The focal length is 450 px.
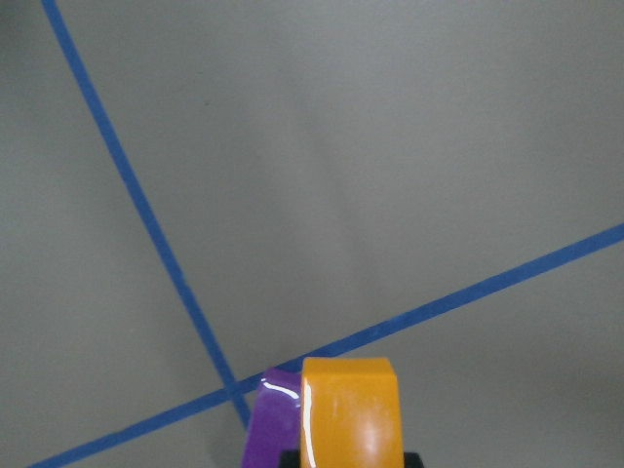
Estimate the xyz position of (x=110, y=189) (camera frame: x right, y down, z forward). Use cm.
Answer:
(-14.5, -3.1, 32.4)

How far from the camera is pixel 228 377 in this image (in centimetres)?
32.0

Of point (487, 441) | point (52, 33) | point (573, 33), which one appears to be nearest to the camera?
point (573, 33)

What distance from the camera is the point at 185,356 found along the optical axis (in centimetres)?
32.3

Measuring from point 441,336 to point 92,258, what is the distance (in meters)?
0.253

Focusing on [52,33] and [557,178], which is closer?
[557,178]

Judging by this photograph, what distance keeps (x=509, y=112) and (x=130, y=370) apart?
0.315 metres

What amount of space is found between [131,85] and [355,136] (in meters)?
0.162

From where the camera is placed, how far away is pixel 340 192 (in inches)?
11.82

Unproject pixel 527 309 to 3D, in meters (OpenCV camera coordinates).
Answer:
(0.137, 0.049, 0.287)

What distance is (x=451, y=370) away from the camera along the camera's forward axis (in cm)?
29.7

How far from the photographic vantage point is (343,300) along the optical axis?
0.304 metres

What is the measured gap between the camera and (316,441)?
141mm

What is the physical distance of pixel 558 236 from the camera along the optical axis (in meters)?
0.282

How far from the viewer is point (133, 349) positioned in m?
0.329

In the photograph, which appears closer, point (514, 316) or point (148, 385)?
point (514, 316)

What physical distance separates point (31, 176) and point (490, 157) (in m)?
0.324

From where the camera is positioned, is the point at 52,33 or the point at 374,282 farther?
the point at 52,33

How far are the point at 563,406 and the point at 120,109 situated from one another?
358mm

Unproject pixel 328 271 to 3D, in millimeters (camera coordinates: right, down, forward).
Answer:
(10, 26, 305)

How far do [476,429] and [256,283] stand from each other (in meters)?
0.175

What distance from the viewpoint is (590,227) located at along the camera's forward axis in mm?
279

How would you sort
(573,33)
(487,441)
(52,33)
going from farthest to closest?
(52,33), (487,441), (573,33)
